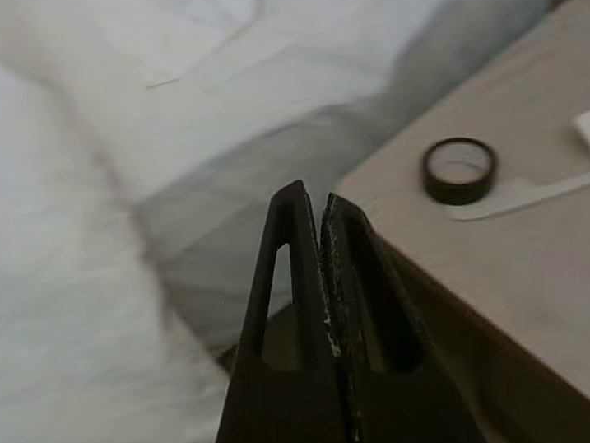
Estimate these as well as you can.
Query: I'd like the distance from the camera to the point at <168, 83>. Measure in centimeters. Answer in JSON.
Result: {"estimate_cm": 43.4}
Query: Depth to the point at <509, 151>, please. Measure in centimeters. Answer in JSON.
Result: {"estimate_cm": 43.6}
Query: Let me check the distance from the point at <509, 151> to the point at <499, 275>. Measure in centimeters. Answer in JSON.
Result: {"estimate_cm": 11.4}
